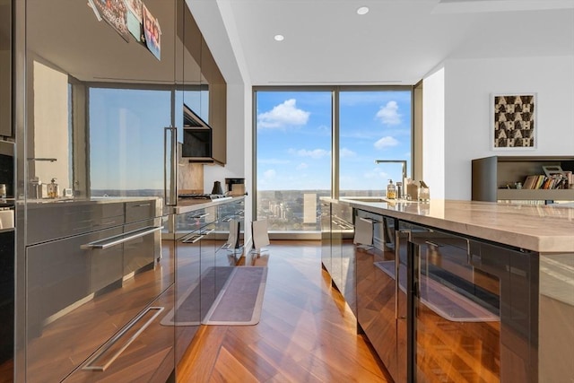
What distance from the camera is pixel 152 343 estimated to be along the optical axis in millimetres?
1130

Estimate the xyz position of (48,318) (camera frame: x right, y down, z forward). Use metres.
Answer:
(-0.58, 0.31, 0.67)

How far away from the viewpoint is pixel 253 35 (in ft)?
11.6

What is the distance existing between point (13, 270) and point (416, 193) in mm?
2573

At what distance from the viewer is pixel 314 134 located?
528 centimetres

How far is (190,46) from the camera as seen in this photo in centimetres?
223

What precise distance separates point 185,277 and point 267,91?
4.41 metres

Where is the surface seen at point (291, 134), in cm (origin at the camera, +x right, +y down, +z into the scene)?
(9, -109, 526)

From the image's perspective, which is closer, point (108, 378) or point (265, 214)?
point (108, 378)

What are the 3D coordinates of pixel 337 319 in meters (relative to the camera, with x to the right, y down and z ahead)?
(0.38, 0.95, 2.05)

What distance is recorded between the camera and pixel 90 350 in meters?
0.81

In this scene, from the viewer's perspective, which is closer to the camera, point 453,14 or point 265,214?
point 453,14

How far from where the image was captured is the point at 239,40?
3654 mm

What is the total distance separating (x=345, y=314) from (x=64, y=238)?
193 cm

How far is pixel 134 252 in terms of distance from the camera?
3.49 ft

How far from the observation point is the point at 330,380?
55.9 inches

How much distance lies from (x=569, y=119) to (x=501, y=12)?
2234 mm

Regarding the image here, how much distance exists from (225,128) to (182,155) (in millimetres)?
1181

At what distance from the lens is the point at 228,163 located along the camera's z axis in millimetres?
4145

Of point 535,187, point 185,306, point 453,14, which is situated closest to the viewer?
point 185,306

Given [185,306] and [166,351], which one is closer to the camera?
[166,351]

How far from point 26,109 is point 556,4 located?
4.79 metres

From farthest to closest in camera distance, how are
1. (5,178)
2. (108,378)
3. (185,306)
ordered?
1. (185,306)
2. (108,378)
3. (5,178)
